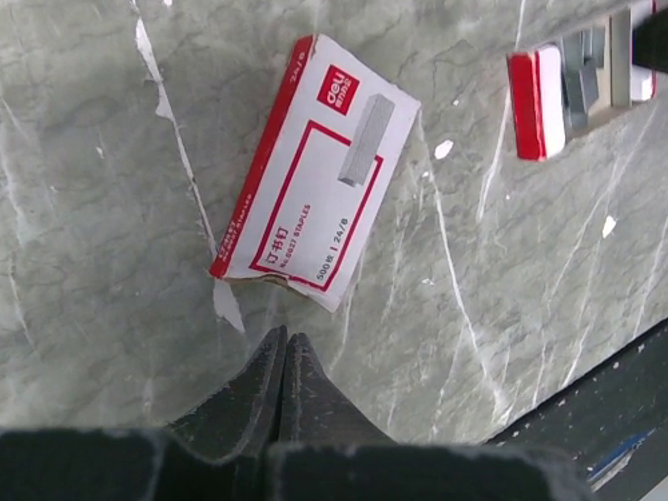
The estimated depth of the red-and-white staple box sleeve located at (315, 197) from the camera is 144 mm.
The spot at pixel (454, 424) appears at a camera distance of 218 mm.
The photo places the spot at pixel (209, 345) at a depth of 151 mm.
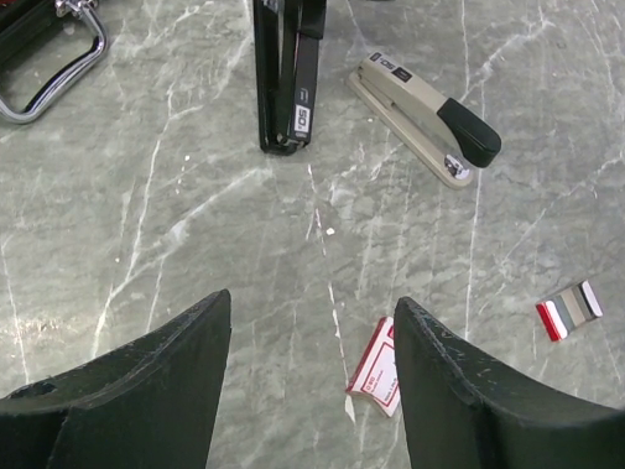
The estimated depth of the spot at pixel (578, 238) from the camera is 500 mm.
The black stapler located at (284, 71) appears at a camera distance of 381 mm.
The photo places the spot at pixel (307, 324) at a depth of 374 mm.
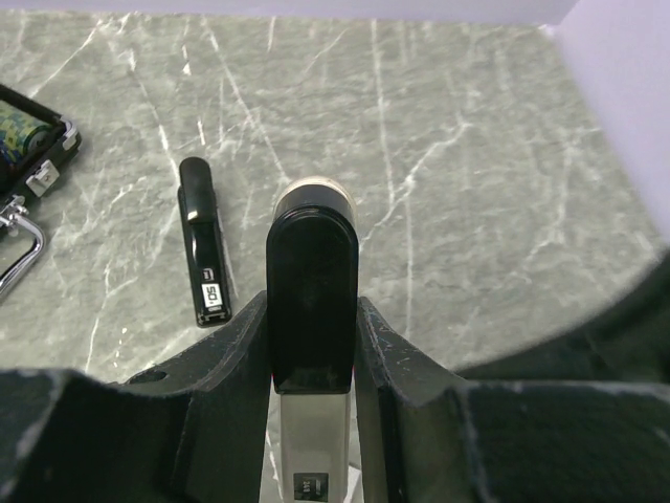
The estimated depth of the stapler located at (311, 246) from the camera is 121 mm.
The spot at pixel (191, 277) appears at a camera distance of 358 mm.
The photo places the spot at pixel (258, 197) at a depth of 438 mm.
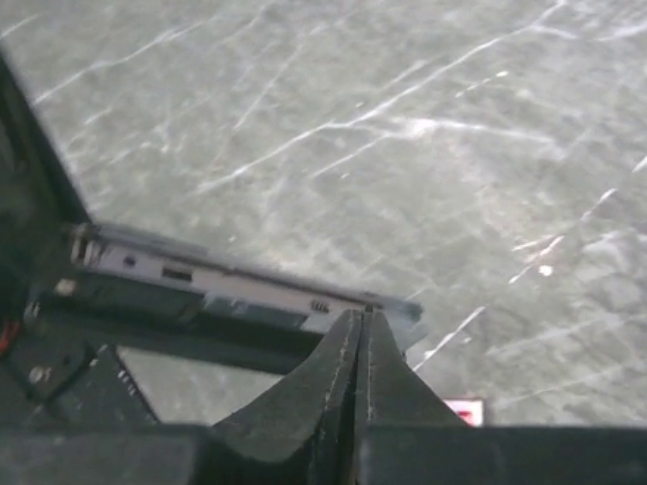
The estimated depth of the spot at pixel (292, 199) from the camera is 397 mm.
The magazine located at (196, 288) appears at a camera distance of 198 mm.
The photo places the spot at pixel (199, 322) at a depth of 202 mm.
